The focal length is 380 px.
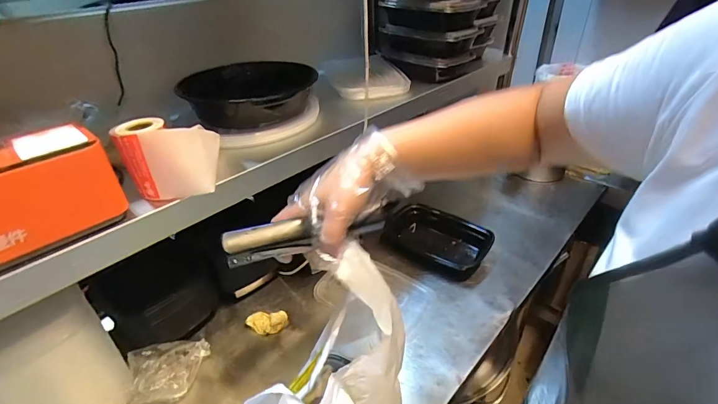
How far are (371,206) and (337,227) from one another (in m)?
0.061

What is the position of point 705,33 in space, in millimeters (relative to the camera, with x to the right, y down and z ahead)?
(211, -102, 230)

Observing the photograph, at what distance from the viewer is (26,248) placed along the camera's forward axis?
36.4 cm

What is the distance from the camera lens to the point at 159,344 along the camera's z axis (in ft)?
1.853

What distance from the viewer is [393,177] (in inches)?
14.75

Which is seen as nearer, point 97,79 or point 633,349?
point 633,349

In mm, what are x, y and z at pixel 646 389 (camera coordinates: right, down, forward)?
(160, 104, 210)

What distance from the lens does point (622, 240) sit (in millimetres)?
263

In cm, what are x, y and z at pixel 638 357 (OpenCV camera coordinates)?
(16.2, 9.0, 21.9)

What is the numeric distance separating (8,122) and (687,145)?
74.3cm

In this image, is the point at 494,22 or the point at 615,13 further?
the point at 615,13

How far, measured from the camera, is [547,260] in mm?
752

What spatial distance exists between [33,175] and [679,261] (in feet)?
1.646

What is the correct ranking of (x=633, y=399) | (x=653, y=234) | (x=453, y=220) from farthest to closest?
1. (x=453, y=220)
2. (x=653, y=234)
3. (x=633, y=399)

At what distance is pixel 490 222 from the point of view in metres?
0.872

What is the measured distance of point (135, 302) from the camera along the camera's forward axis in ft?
1.874

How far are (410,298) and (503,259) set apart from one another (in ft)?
0.720

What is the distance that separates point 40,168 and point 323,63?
63.1 cm

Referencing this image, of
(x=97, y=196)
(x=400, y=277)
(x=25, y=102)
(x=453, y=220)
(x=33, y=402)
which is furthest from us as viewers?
(x=453, y=220)

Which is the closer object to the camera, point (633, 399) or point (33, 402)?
point (633, 399)

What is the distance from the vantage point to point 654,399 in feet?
0.670

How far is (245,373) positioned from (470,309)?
38.4 centimetres

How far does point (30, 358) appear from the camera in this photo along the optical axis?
44.9 centimetres
